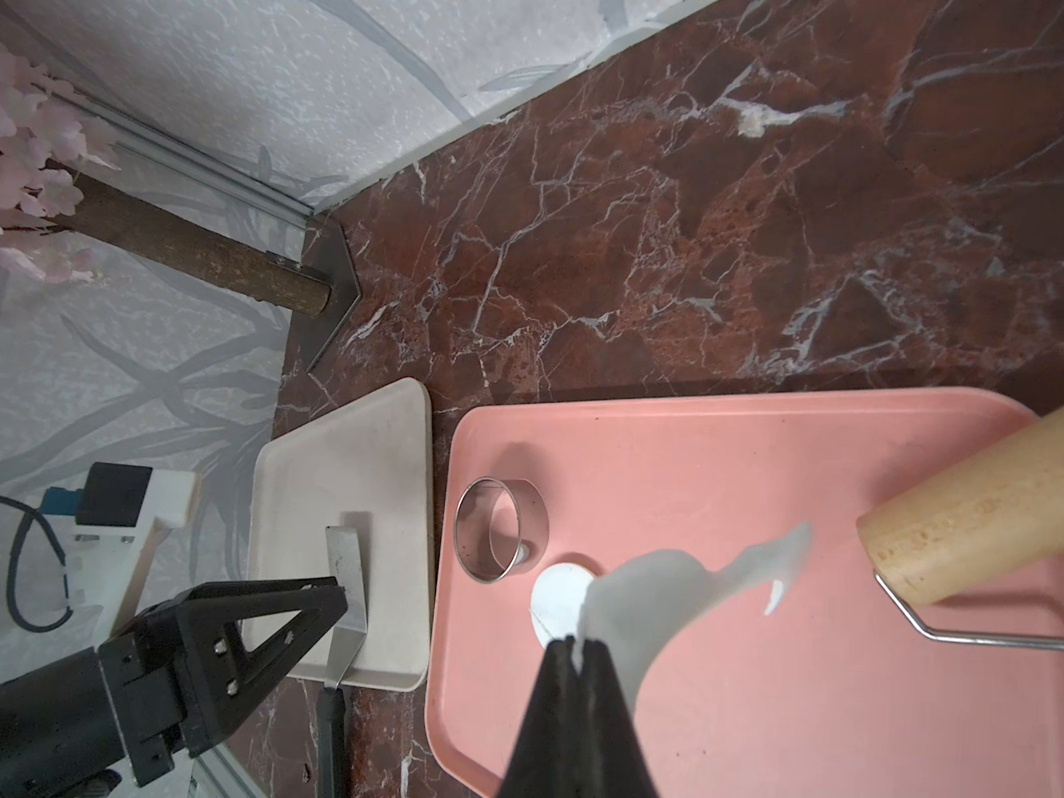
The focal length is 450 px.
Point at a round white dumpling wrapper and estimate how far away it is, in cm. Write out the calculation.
Position in the image: (558, 594)
Opposite edges: (541, 645), (571, 562)
Size in the image = √((571 - 541)² + (645 - 562)²) = 88 px
Actual size ≈ 6.3 cm
Depth = focal length × actual size / size in the image = 450 × 6.3 / 88 = 32.2 cm
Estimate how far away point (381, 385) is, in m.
0.508
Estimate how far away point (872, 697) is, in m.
0.217
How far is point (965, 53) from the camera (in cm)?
23.6
